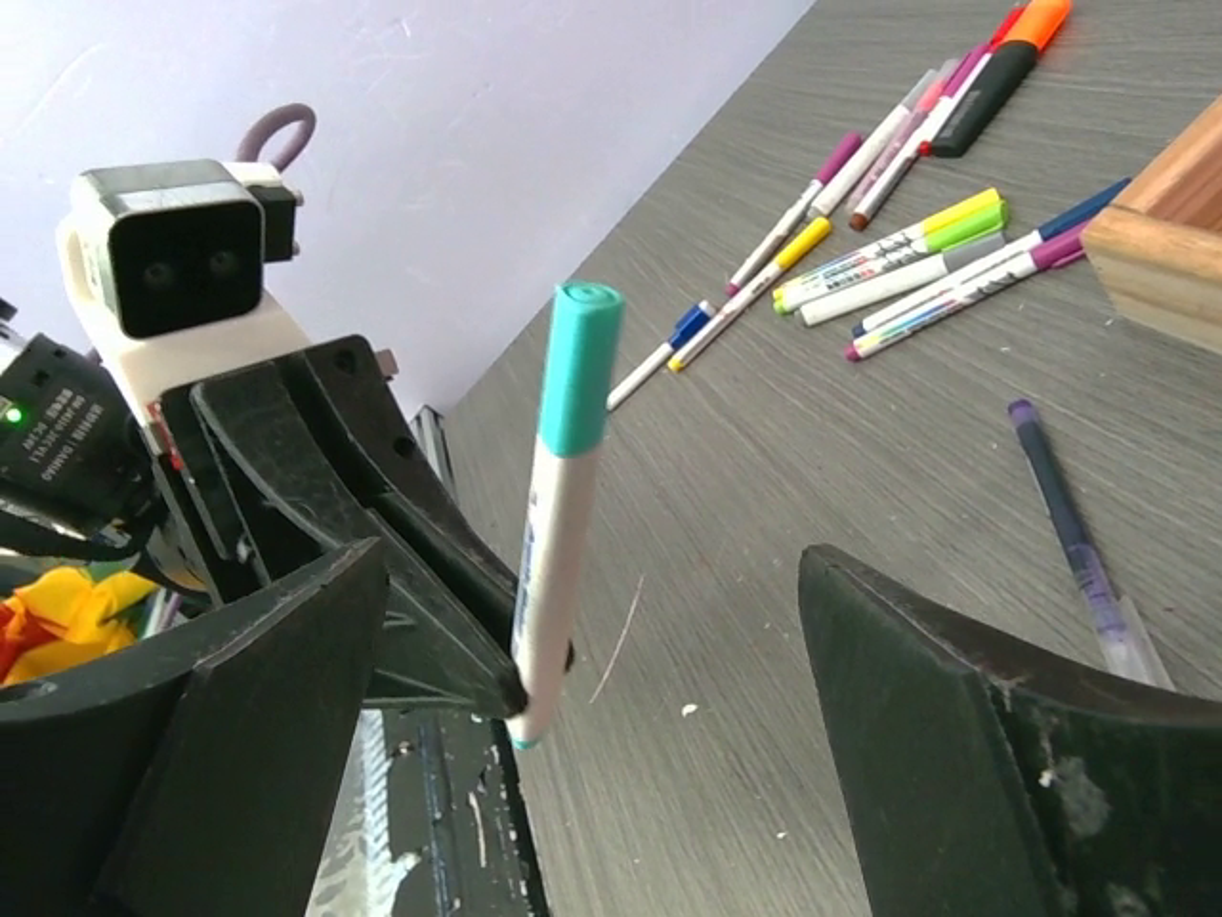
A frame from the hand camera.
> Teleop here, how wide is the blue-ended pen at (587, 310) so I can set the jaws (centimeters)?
1.3 centimeters
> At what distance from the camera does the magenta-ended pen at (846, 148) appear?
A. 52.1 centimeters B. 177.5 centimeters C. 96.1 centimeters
A
